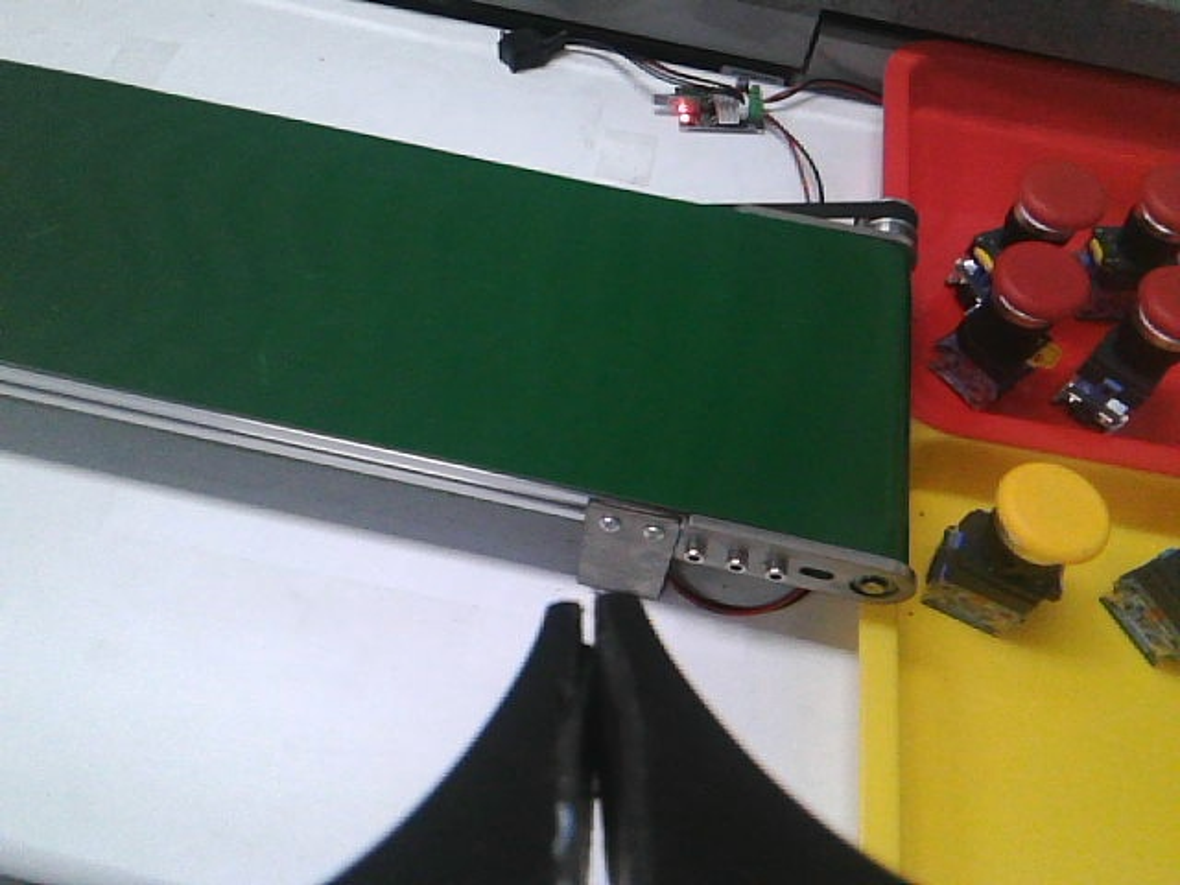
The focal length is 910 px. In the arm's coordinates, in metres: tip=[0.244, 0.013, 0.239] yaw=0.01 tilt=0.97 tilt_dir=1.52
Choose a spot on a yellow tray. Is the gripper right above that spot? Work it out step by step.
Yellow tray: at (1022, 751)
Where the gripper would land: below the picture
Gap right in the picture ≈ 0.175 m
Gap up in the picture ≈ 0.051 m
Picture right, in the arm's axes = (cos(yaw), sin(yaw)) = (cos(0.01), sin(0.01)) = (1.000, 0.010)
Picture up, in the arm's axes = (-sin(yaw), cos(yaw)) = (-0.010, 1.000)
Move = gap right × picture right + gap up × picture up = 0.175 × (1.000, 0.010) + 0.051 × (-0.010, 1.000) = (0.174, 0.053) m
Target = tip + move = (0.244, 0.013) + (0.174, 0.053) = (0.418, 0.066) m
Length of the move = √(0.174² + 0.053²) = 0.182 m
Lined up (within 0.02 m)? 0.182 ≥ 0.02, so no
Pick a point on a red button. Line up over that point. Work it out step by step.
Red button: at (1062, 198)
Where the gripper would land: below the picture
Gap right in the picture ≈ 0.213 m
Gap up in the picture ≈ 0.258 m
Picture right, in the arm's axes = (cos(yaw), sin(yaw)) = (cos(0.01), sin(0.01)) = (1.000, 0.010)
Picture up, in the arm's axes = (-sin(yaw), cos(yaw)) = (-0.010, 1.000)
Move = gap right × picture right + gap up × picture up = 0.213 × (1.000, 0.010) + 0.258 × (-0.010, 1.000) = (0.210, 0.260) m
Target = tip + move = (0.244, 0.013) + (0.210, 0.260) = (0.454, 0.273) m
Length of the move = √(0.210² + 0.260²) = 0.334 m
Lined up to begin with (within 0.02 m)? 0.334 ≥ 0.02, so no
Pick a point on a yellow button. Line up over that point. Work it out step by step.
Yellow button: at (1055, 520)
Where the gripper would land: below the picture
Gap right in the picture ≈ 0.166 m
Gap up in the picture ≈ 0.105 m
Picture right, in the arm's axes = (cos(yaw), sin(yaw)) = (cos(0.01), sin(0.01)) = (1.000, 0.010)
Picture up, in the arm's axes = (-sin(yaw), cos(yaw)) = (-0.010, 1.000)
Move = gap right × picture right + gap up × picture up = 0.166 × (1.000, 0.010) + 0.105 × (-0.010, 1.000) = (0.165, 0.107) m
Target = tip + move = (0.244, 0.013) + (0.165, 0.107) = (0.409, 0.120) m
Length of the move = √(0.165² + 0.107²) = 0.197 m
Lined up to begin with (within 0.02 m)? 0.197 ≥ 0.02, so no
